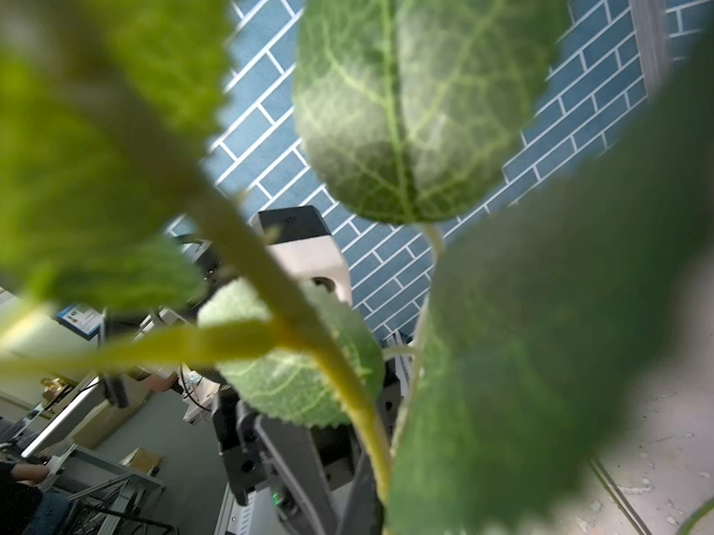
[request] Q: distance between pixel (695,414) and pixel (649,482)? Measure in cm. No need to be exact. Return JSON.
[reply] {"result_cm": 9}
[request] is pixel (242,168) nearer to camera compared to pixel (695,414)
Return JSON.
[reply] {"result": false}
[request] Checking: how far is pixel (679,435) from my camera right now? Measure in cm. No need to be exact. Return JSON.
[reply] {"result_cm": 30}
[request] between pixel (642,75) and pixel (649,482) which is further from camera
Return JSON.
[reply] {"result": "pixel (642,75)"}
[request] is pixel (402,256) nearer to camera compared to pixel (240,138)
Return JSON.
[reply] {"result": false}
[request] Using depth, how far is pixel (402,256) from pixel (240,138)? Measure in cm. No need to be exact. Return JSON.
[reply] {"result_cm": 38}
